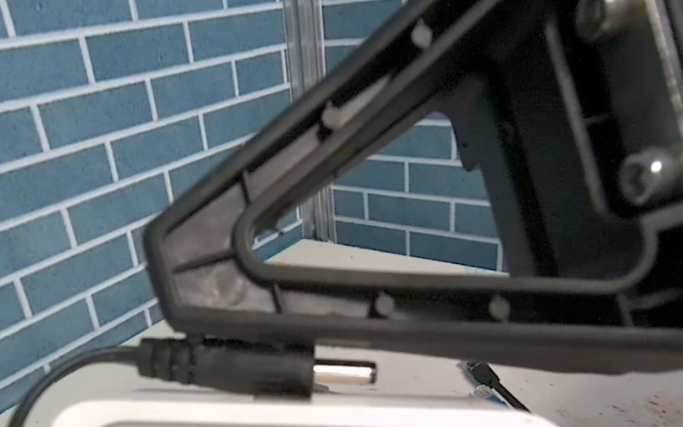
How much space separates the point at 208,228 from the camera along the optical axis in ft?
0.270

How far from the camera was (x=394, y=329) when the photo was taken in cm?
8.1

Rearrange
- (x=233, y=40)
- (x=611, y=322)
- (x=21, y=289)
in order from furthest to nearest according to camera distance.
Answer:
(x=233, y=40) > (x=21, y=289) > (x=611, y=322)

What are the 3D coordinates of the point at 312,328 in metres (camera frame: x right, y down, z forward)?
(-0.004, 0.016, 0.083)

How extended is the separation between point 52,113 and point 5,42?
59 millimetres

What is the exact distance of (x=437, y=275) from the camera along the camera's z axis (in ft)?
0.271

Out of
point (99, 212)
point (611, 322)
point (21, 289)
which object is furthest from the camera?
point (99, 212)

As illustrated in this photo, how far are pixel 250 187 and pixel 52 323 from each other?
0.529 metres

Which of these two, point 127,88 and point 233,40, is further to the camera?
point 233,40

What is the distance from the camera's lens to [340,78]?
0.280ft

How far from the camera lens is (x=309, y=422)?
0.221 feet

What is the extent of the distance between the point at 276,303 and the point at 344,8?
28.59 inches

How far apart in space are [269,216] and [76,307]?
53.8 cm

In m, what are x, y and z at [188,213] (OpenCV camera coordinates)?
(-0.022, 0.001, 0.082)

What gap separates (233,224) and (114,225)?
1.788ft

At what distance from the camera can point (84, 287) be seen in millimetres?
558

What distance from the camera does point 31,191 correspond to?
0.511 meters

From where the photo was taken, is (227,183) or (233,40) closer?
(227,183)

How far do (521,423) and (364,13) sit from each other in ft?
2.385

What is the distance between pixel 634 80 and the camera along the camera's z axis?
0.085 m

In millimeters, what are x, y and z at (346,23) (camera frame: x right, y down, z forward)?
(2, -200, 777)

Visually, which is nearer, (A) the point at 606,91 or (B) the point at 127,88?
(A) the point at 606,91

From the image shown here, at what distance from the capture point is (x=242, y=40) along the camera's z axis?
71.8 cm
